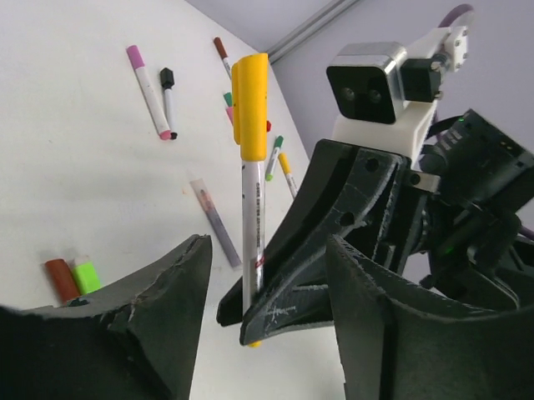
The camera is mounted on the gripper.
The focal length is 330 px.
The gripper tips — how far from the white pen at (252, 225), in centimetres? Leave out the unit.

1.2

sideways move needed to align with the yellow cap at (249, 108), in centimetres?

left: 0.8

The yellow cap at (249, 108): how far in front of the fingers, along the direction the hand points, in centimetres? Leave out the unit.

2.9

